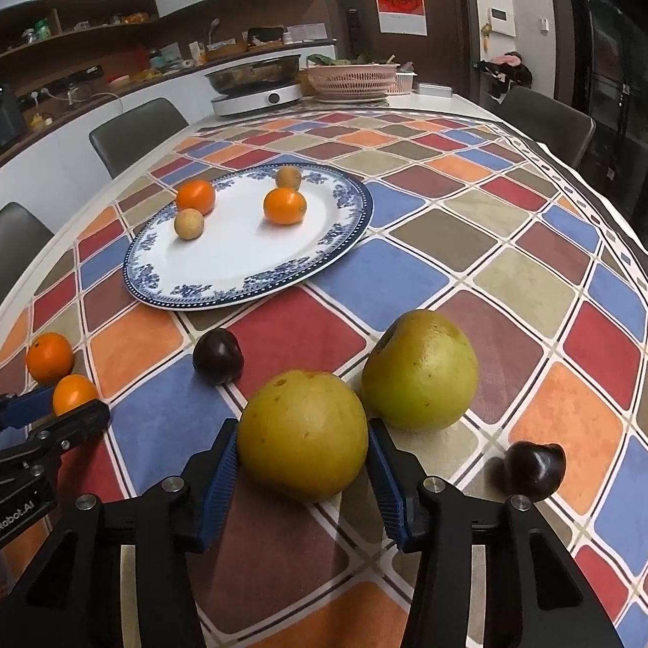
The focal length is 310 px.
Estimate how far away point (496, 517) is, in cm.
6.4
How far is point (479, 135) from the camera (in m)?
0.372
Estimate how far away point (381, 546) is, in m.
0.101
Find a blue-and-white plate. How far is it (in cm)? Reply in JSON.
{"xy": [243, 257], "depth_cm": 21.5}
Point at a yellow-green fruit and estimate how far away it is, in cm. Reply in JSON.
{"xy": [302, 430], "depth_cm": 9.3}
